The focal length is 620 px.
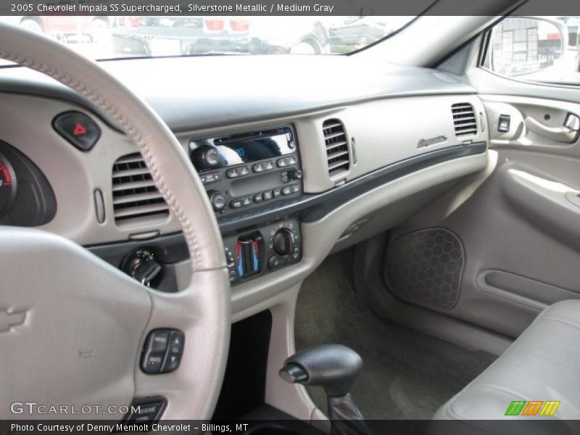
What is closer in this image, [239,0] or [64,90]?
[64,90]

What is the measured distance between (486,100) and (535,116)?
0.19m

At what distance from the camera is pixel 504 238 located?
2180 mm

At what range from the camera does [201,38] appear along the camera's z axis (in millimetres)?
1729

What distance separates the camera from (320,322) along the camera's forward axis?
2232 millimetres

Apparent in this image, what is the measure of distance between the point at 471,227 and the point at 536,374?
96 cm

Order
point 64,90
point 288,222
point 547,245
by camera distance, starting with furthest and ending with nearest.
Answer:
point 547,245
point 288,222
point 64,90

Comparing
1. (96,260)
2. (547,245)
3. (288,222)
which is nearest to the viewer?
(96,260)

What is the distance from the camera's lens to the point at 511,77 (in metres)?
2.29

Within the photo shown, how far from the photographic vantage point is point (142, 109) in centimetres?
73

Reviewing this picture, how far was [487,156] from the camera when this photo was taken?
7.38 ft

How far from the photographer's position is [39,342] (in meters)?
0.71

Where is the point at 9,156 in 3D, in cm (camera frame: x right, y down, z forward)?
(-45, -10, 98)

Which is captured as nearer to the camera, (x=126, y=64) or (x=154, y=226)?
(x=154, y=226)

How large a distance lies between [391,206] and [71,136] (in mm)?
1206

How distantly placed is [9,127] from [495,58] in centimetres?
189

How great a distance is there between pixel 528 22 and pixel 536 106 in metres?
0.31

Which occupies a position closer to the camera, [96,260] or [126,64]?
[96,260]

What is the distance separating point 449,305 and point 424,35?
99cm

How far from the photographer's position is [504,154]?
87.8 inches

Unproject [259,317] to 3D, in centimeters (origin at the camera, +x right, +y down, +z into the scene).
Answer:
(-8, 26, 163)

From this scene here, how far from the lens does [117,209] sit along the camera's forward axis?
1.06 m

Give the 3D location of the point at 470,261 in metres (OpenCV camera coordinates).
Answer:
(0.66, 0.16, 2.26)
